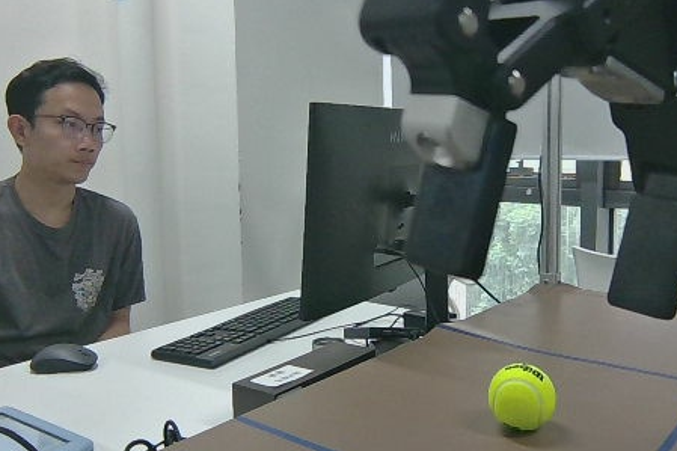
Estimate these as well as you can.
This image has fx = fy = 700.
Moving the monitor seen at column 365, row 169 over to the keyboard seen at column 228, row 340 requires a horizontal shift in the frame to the left.
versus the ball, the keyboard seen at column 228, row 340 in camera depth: farther
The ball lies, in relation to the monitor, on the right side of it in the image.
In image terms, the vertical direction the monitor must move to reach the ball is down.
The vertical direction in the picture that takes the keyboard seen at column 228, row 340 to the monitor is up.
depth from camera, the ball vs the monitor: closer
